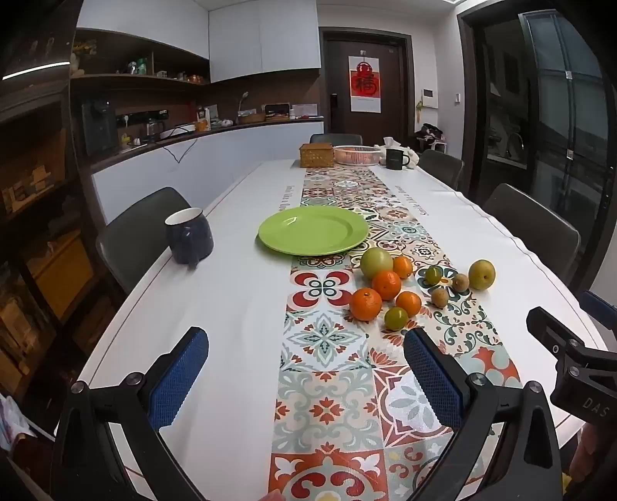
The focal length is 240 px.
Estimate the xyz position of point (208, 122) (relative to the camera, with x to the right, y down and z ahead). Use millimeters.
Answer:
(-802, -1146, 1584)

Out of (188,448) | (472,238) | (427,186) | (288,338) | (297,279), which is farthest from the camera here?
(427,186)

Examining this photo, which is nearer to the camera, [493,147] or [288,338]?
[288,338]

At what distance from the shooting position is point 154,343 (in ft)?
0.846

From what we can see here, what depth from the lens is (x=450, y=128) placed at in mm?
1698

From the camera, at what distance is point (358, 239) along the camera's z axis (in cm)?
41.8

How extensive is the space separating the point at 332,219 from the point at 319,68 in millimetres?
1856

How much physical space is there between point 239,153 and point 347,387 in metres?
2.200

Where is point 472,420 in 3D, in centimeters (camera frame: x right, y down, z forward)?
(4.8, 4.5, 4.4)

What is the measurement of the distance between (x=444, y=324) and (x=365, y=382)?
0.446ft

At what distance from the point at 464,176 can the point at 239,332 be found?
2.224 m

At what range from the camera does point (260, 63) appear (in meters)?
1.493

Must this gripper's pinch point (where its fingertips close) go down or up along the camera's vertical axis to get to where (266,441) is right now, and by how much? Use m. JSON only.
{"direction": "down", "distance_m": 0.126}

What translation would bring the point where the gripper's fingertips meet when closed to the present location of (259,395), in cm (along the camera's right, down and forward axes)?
(-4.6, 9.9, 7.7)

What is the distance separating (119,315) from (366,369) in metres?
0.379

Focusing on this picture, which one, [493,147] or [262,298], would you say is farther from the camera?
[493,147]

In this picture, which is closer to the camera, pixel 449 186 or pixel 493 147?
pixel 449 186

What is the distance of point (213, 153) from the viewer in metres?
1.605

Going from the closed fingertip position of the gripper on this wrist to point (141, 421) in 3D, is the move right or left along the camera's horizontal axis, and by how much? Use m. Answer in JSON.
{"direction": "left", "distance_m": 0.046}

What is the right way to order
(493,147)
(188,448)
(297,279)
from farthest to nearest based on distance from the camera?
(493,147) > (297,279) > (188,448)

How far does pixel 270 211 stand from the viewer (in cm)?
60.3

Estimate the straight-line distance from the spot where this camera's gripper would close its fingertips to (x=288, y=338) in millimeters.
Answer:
150

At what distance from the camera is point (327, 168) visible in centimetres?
100.3

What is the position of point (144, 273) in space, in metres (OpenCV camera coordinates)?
(-0.347, 0.024, 0.427)

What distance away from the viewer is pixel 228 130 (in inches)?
72.34

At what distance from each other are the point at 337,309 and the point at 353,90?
8.358 ft

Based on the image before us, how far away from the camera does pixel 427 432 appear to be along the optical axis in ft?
0.510
